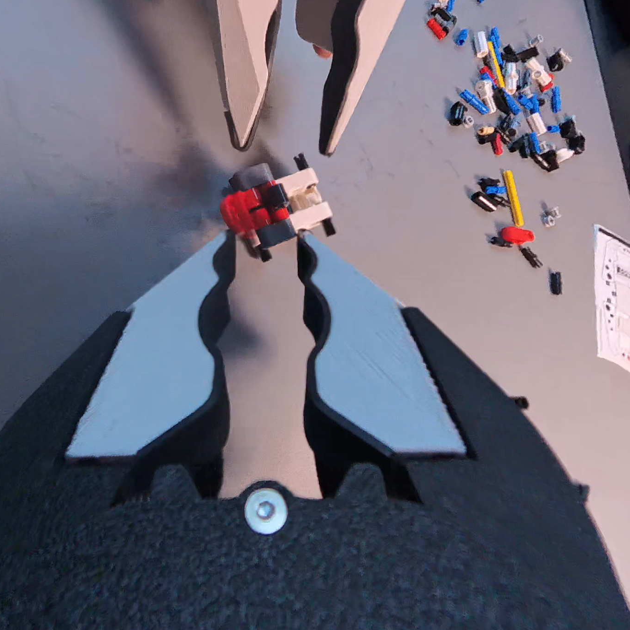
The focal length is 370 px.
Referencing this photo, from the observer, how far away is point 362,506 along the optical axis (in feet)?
0.186

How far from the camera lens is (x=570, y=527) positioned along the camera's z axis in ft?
0.207

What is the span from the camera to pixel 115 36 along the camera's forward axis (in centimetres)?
13.8

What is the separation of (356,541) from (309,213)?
0.125m

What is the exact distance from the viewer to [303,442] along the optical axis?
0.546 ft

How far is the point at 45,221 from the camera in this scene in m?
0.120

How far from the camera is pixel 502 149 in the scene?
0.264m

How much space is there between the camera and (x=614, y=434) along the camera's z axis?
0.288 metres

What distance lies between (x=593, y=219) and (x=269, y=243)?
0.994 feet

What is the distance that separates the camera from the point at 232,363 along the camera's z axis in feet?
0.502

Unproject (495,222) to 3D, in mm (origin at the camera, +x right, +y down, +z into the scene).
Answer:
(116, -63, 256)

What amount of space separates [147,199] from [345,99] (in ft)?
0.296

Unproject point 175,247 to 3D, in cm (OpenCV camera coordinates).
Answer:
(-5.9, -2.9, 14.5)

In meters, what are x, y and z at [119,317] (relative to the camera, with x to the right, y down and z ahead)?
(-0.049, 0.000, 0.087)

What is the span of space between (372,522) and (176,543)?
26 millimetres

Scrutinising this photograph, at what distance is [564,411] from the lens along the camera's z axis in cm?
26.4

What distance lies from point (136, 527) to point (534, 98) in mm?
367
